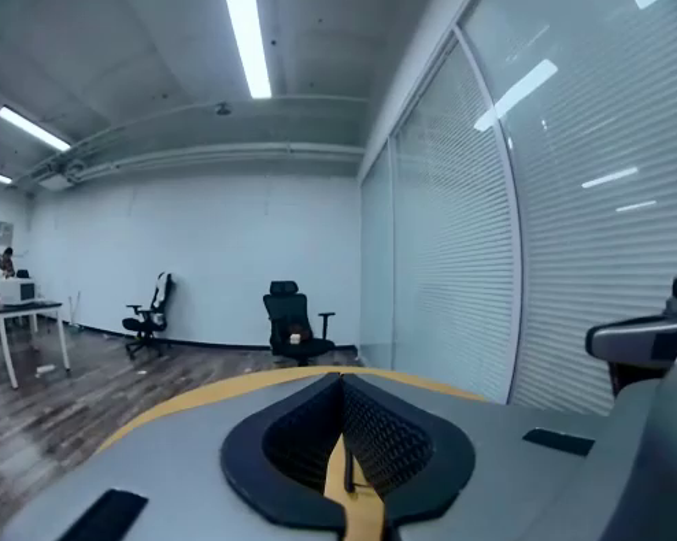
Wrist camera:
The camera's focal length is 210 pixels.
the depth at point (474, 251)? 0.78m
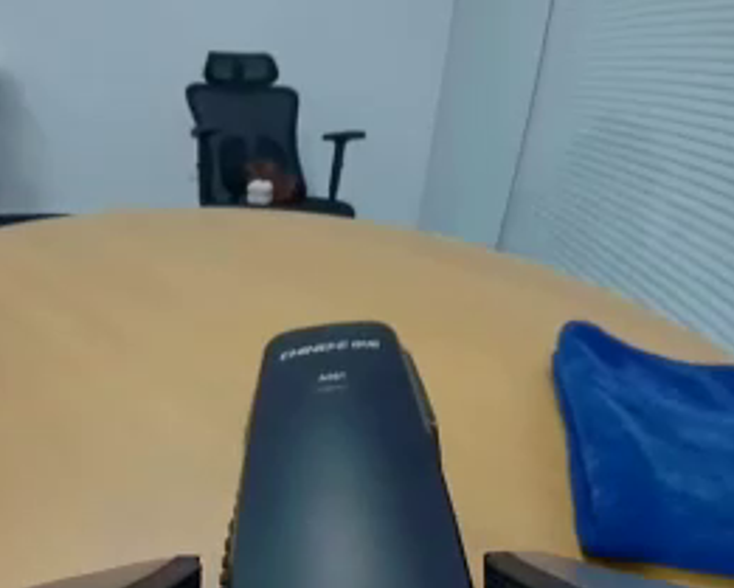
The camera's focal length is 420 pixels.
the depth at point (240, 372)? 0.21m
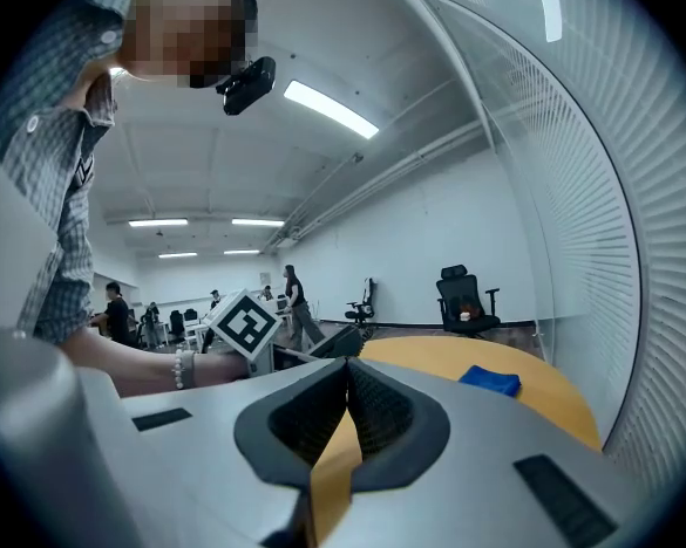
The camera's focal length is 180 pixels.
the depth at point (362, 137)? 2.69m
